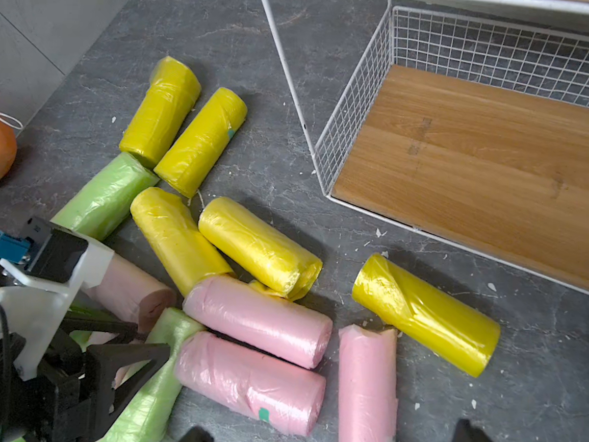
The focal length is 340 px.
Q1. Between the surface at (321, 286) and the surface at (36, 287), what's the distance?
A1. Around 23.1 cm

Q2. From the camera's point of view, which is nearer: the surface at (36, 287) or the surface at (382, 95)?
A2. The surface at (36, 287)

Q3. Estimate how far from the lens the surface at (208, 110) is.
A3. Around 45.3 cm

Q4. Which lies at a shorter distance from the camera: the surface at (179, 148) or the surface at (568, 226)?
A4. The surface at (568, 226)

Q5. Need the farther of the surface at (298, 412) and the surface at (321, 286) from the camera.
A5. The surface at (321, 286)

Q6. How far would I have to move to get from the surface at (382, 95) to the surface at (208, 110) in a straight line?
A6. Around 21.8 cm

